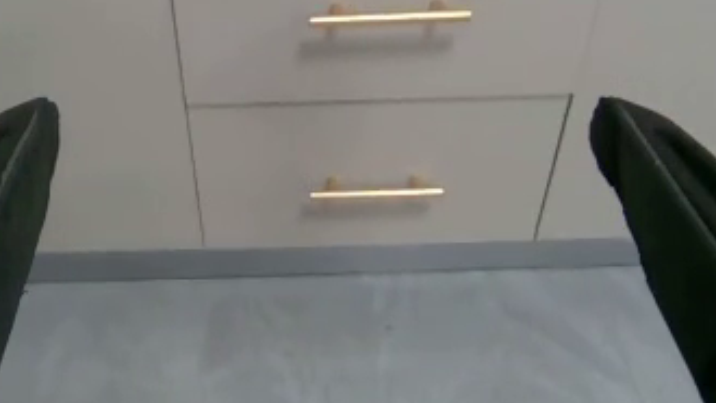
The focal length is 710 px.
true distance the spot at <270, 261> to the spot at <274, 217> - 129 millimetres.
point-to-point distance the spot at <252, 176>–the spot at <408, 20> - 248 millimetres.
dist the spot at <181, 107> to the spot at <547, 161> - 403 millimetres.
the spot at <547, 161> camera distance - 809 millimetres.
range to the spot at <408, 20> - 655 millimetres.
the spot at <398, 18> z distance from camera - 652 millimetres.
distance from camera to the spot at <270, 261> - 939 millimetres.
closer to viewer the spot at <274, 217> vs the spot at <181, 107> - The spot at <181, 107>.
